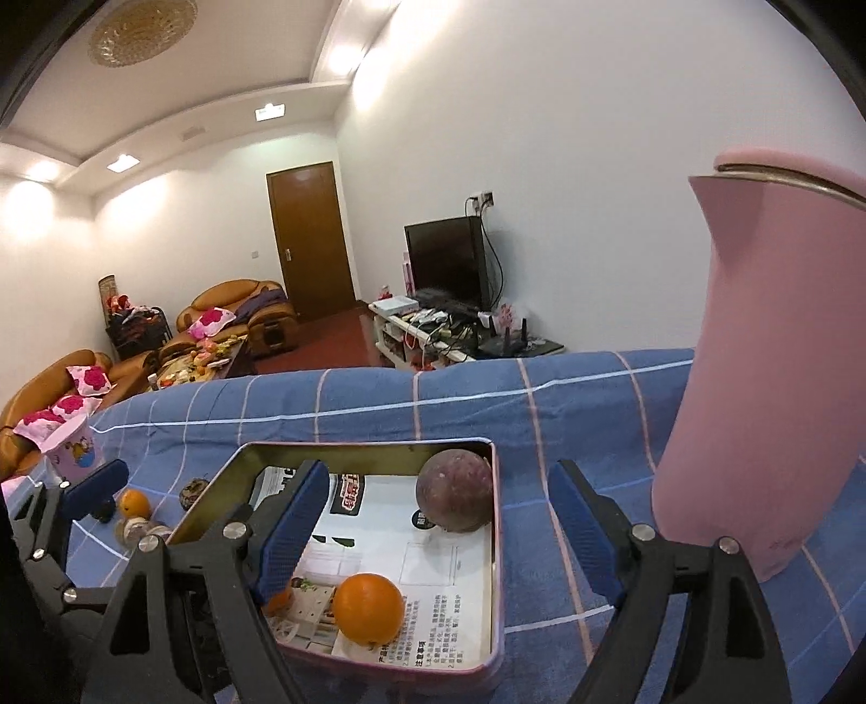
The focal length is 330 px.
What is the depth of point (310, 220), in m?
3.798
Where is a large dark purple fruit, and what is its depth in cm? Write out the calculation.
Position in the image: (455, 482)
Opposite edges: (415, 490), (493, 490)
Size in the image = 493 - 415 = 78 px
True size ≈ 4.6 cm
Distance = focal length × true size / size in the image = 330 × 4.6 / 78 = 19.5 cm
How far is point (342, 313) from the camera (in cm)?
434.2
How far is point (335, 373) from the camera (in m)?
0.303
